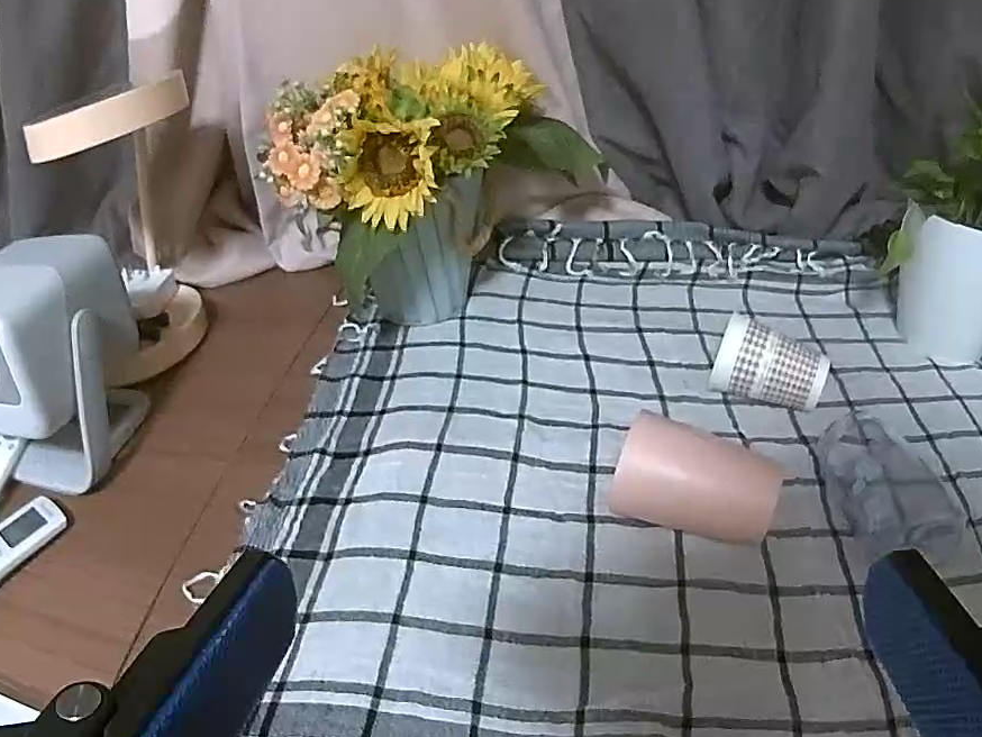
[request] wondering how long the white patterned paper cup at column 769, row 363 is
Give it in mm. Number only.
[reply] 97
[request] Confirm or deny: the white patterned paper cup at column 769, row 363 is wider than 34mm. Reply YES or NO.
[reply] YES
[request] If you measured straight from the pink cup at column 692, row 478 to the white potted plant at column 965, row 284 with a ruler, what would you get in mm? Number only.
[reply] 371
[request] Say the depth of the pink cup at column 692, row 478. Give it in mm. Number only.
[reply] 435
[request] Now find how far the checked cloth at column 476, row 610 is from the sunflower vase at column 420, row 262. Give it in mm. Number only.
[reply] 362
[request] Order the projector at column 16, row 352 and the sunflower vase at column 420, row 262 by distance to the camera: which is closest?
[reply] projector
